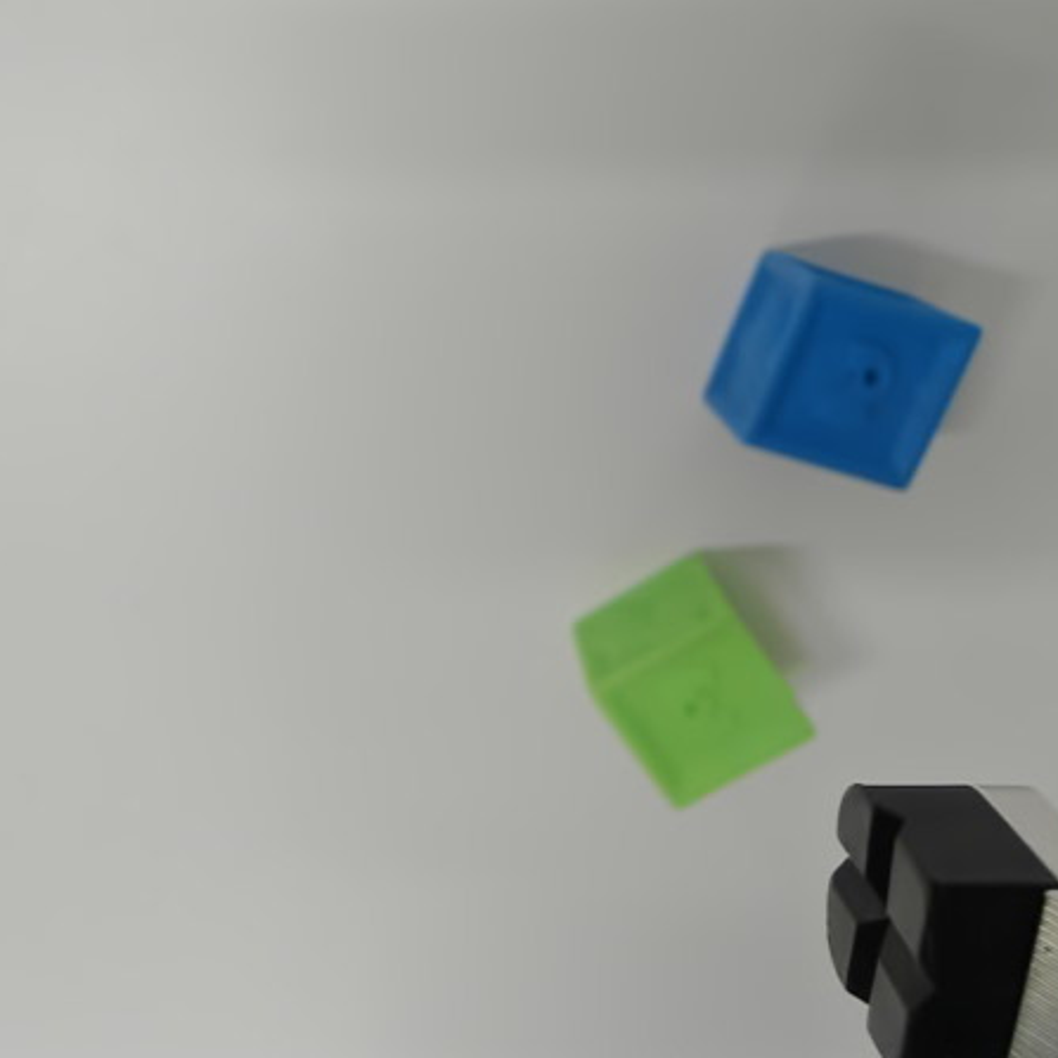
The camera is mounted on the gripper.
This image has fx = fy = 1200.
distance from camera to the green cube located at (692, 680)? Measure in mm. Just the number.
399
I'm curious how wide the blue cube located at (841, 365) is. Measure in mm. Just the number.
72
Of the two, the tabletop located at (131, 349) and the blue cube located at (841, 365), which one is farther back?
tabletop
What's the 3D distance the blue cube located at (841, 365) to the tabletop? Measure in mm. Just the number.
234
